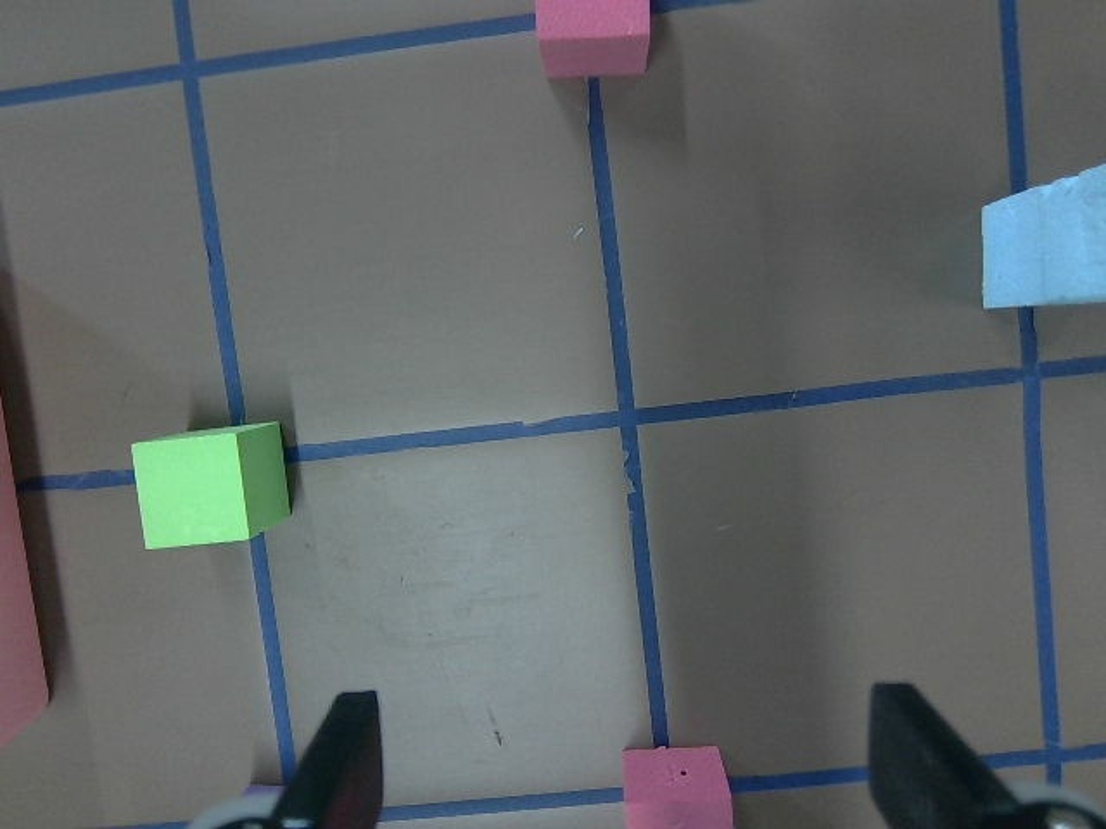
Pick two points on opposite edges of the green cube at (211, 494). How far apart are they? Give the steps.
Actual size ≈ 6.4 cm
Opposite edges: (205, 430), (217, 541)
Size in the image = √((217 - 205)² + (541 - 430)²) = 112 px
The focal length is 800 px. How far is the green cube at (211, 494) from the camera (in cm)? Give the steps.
Distance from the camera = focal length × actual size / size in the image = 800 × 6.4 / 112 = 45.7 cm
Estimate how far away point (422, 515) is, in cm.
50.4
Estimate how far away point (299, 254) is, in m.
0.494
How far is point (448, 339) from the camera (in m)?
0.493
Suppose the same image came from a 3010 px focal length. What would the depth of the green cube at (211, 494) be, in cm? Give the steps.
Distance from the camera = focal length × actual size / size in the image = 3010 × 6.4 / 112 = 172.0 cm
